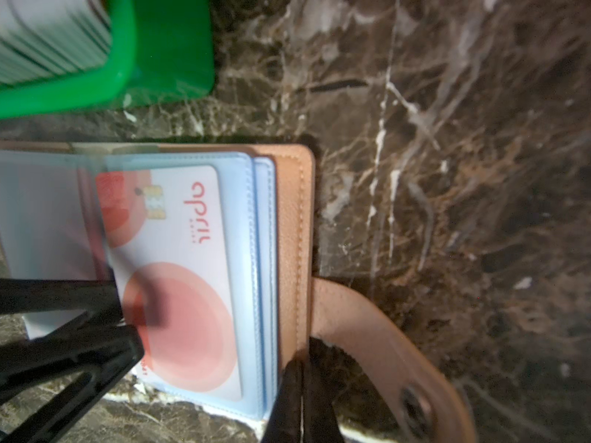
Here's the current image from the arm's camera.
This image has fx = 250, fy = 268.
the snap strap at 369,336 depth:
8 cm
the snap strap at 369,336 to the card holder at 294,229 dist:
4 cm
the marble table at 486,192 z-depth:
7 cm
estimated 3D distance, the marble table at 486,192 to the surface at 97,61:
10 cm
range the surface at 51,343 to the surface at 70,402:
2 cm
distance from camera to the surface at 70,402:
8 cm
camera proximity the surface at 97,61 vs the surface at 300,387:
The surface at 97,61
